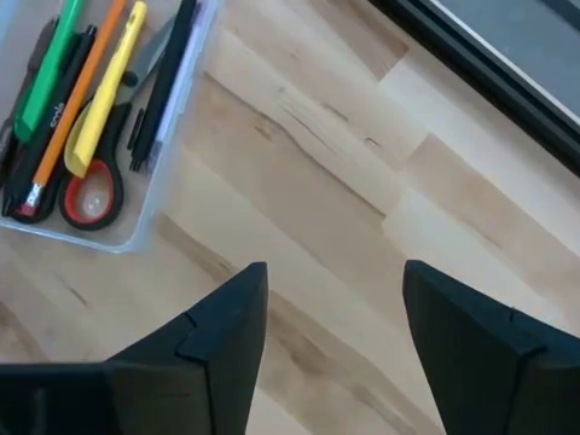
What's the depth of the red-handled scissors at (93, 196) in this frame? Roughly is fine.
Answer:
265 millimetres
Compare the depth of pixel (238, 331) and pixel (129, 186). Which is farther?
Answer:
Pixel (129, 186)
In the actual world, the red-handled scissors at (93, 196) is how far from pixel (238, 331)? Roughly is fine.
Answer:
230 millimetres
How much distance separates the camera from pixel (32, 149)? Roughly is fine.
Answer:
255 millimetres
Give me the depth of pixel (384, 343). Roughly is fine.
Answer:
267 millimetres
Estimate how far pixel (384, 343) lies from pixel (32, 149) in the physical scene. Roughly is fine.
Answer:
264 millimetres
Pixel (336, 274) is how far from the camera? Roughly is fine.
Answer:
272 millimetres
600 millimetres — is pixel (239, 33) closer than that to the camera?
Answer:
Yes
